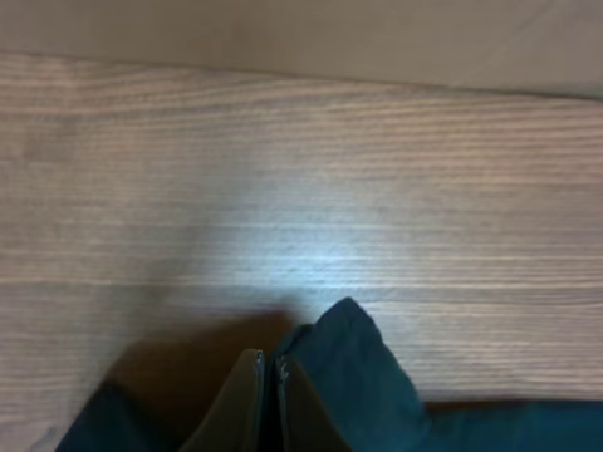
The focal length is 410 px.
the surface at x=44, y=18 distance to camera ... 0.24 m
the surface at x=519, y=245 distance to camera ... 0.33 m
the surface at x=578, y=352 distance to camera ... 0.32 m
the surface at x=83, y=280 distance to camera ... 0.26 m
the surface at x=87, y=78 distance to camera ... 0.29 m
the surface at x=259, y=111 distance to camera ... 0.31 m
